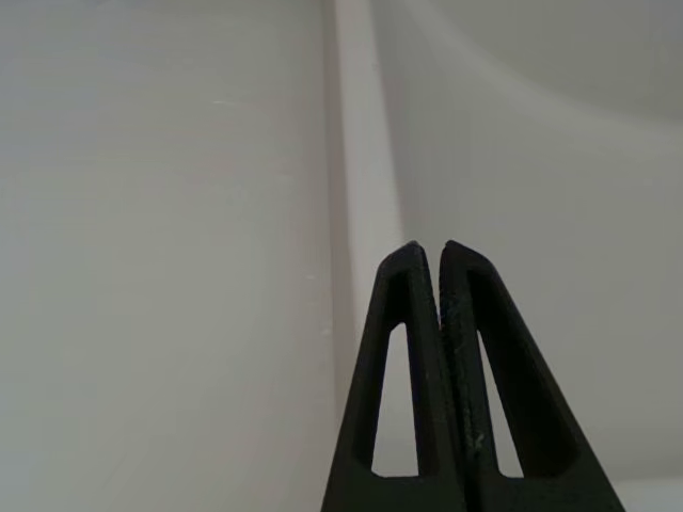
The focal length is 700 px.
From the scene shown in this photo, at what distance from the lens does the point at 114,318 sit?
259 mm

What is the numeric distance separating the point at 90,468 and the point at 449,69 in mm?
284

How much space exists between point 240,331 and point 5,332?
8.6 cm

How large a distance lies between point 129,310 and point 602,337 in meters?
0.211

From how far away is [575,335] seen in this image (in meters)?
0.320

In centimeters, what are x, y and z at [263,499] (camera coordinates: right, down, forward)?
(-2.4, 7.5, 21.0)

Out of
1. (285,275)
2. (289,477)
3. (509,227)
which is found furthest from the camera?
(509,227)

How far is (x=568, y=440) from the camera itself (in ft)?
0.275

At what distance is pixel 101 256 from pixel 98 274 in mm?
10

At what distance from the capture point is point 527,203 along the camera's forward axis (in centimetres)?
37.4

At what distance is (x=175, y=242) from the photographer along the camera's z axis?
28.6 cm

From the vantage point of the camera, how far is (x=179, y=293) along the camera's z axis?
0.267 m

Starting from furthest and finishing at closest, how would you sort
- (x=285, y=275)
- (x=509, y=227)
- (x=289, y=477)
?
1. (x=509, y=227)
2. (x=285, y=275)
3. (x=289, y=477)

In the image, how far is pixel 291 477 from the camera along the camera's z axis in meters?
0.215

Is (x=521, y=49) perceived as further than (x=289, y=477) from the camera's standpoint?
Yes

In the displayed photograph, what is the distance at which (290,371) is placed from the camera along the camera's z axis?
0.242 meters

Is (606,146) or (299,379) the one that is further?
(606,146)

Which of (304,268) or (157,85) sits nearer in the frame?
(304,268)

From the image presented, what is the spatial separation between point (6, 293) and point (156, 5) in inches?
8.78

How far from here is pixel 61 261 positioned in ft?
0.919

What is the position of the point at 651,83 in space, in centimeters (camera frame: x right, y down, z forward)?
(18.5, -10.2, 41.2)

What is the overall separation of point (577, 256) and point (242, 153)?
176mm

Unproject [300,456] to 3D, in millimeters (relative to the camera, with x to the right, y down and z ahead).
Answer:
(-13, 64, 220)
